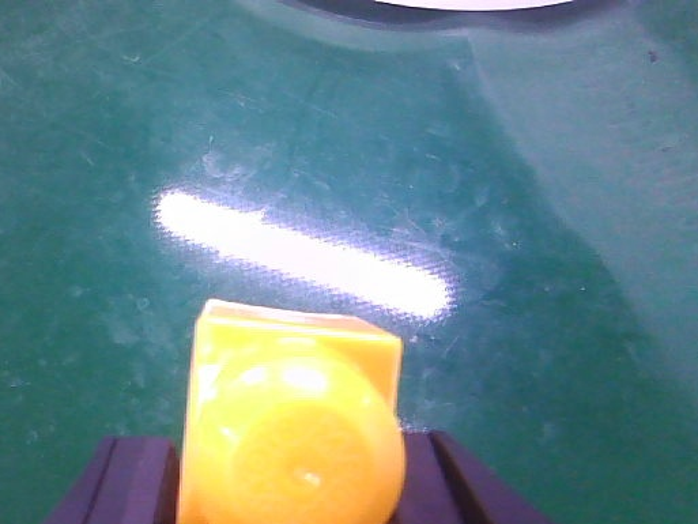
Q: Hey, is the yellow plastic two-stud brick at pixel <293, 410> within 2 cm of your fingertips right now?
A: No
